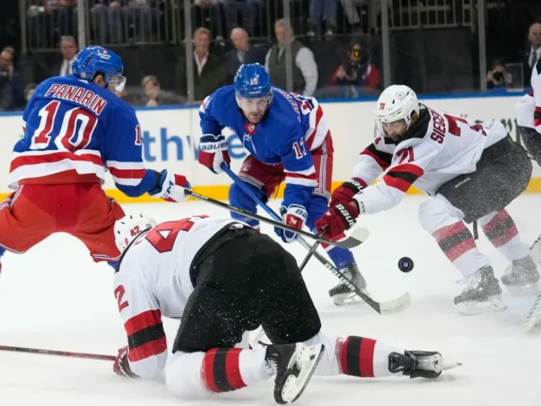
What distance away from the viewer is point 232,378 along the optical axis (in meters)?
5.33

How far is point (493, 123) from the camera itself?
8798 mm

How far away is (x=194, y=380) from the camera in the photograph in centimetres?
545

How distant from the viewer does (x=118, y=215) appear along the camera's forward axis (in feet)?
25.0

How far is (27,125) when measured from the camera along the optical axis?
7.60m

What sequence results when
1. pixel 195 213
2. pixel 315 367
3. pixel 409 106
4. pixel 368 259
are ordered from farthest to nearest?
pixel 195 213 → pixel 368 259 → pixel 409 106 → pixel 315 367

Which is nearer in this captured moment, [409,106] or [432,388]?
[432,388]

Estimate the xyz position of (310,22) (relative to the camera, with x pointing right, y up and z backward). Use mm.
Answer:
(326, 1474, -16481)

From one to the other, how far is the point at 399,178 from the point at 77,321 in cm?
146

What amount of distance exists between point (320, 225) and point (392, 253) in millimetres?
3569

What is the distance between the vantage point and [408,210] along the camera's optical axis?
46.3 ft

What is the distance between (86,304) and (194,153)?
721cm

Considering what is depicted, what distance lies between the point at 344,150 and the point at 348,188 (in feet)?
25.6

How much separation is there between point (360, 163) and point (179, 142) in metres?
7.55

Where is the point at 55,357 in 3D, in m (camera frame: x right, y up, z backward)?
(-0.74, -0.53, -6.93)

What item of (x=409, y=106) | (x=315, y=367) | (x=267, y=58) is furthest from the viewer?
(x=267, y=58)

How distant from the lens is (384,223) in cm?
1297

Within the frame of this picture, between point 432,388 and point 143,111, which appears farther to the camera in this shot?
point 143,111

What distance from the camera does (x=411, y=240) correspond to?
38.1 ft

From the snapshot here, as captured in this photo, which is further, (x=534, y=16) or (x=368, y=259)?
(x=534, y=16)

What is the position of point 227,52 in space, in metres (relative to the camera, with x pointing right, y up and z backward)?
(-0.36, 1.26, -16.84)

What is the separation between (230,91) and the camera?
897 cm

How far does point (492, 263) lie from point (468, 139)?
1791 millimetres
